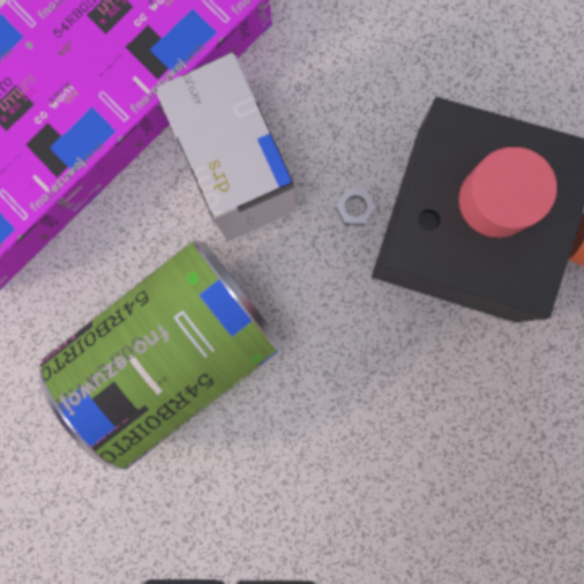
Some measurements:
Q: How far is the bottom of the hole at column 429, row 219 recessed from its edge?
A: Approx. 0.9 centimeters.
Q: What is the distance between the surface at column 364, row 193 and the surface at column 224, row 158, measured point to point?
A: Approx. 9.7 centimeters.
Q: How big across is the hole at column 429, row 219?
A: Approx. 1.1 centimeters.
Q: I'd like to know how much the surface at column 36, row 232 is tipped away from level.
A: Approx. 89°.
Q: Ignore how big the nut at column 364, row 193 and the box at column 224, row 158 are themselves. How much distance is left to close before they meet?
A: Approx. 2.3 centimeters.
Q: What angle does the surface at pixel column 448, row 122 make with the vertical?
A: Approx. 90°.
